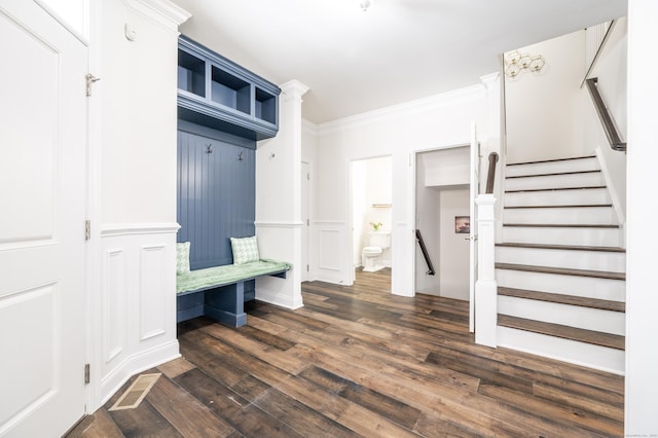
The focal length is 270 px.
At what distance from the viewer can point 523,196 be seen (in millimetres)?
3400

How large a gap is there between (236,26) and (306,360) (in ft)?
8.97

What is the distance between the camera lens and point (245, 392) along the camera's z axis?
66.1 inches

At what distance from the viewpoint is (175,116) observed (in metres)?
2.14

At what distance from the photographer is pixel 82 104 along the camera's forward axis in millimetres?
1445

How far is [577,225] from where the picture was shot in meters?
2.75

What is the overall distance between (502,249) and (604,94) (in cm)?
228

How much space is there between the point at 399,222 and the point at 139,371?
124 inches

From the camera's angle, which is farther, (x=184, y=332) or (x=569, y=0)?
(x=184, y=332)

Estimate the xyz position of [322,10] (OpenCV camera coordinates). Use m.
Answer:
(-0.05, -1.59, 2.08)

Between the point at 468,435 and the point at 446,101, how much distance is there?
11.2ft

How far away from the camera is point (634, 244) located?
93cm

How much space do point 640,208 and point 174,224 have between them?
8.33 feet

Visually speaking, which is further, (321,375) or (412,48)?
(412,48)

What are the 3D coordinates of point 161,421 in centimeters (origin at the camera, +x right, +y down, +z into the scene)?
(-89, 107, 145)

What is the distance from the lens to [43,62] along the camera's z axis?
1.24 metres

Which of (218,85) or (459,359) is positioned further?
(218,85)

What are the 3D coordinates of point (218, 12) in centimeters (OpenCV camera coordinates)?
(-86, -160, 212)

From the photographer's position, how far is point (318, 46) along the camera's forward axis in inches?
99.9

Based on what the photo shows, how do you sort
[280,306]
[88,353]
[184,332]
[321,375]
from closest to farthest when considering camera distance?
[88,353] → [321,375] → [184,332] → [280,306]

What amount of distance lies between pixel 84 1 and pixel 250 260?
8.50ft

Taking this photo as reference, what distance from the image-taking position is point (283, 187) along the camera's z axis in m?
3.34

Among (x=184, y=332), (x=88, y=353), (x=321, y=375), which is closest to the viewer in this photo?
(x=88, y=353)
